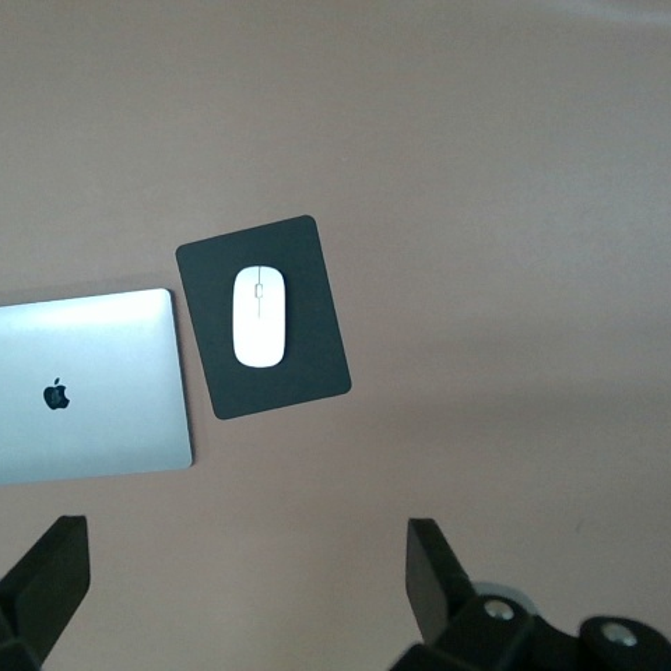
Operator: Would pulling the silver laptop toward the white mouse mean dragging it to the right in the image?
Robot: yes
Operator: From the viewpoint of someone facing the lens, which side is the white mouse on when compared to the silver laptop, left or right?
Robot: left
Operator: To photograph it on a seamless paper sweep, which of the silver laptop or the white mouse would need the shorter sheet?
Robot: the white mouse
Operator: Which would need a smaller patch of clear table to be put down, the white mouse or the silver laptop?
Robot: the white mouse
